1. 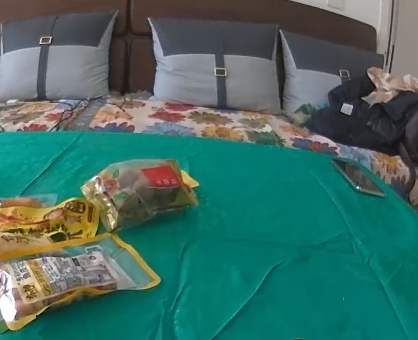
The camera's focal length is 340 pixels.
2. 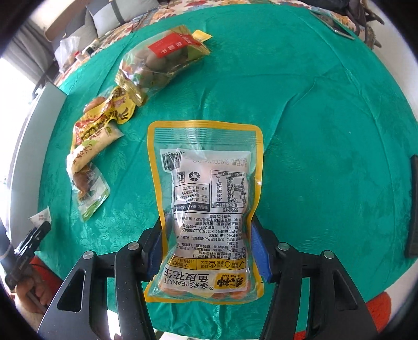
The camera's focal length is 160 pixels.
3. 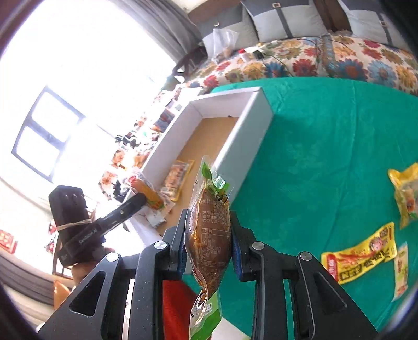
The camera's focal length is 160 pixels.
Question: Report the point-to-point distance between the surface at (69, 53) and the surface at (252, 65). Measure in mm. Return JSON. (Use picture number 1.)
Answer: {"result_mm": 793}

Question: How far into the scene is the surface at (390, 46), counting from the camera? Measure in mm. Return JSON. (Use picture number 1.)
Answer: {"result_mm": 1672}

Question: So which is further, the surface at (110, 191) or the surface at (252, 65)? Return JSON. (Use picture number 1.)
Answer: {"result": "surface at (252, 65)"}

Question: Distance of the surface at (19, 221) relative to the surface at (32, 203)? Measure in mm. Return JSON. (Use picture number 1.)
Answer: {"result_mm": 42}

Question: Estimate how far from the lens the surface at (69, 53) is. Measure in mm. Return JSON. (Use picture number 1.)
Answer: {"result_mm": 1328}

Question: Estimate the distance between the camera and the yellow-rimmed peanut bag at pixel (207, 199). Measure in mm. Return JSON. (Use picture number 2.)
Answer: {"result_mm": 106}

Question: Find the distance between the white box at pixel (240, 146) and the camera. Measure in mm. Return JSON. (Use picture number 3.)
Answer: {"result_mm": 350}

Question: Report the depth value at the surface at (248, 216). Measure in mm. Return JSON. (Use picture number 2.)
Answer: {"result_mm": 109}

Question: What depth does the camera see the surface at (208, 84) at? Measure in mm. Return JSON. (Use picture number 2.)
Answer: {"result_mm": 195}

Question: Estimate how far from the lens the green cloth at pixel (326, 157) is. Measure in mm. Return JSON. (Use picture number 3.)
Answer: {"result_mm": 267}

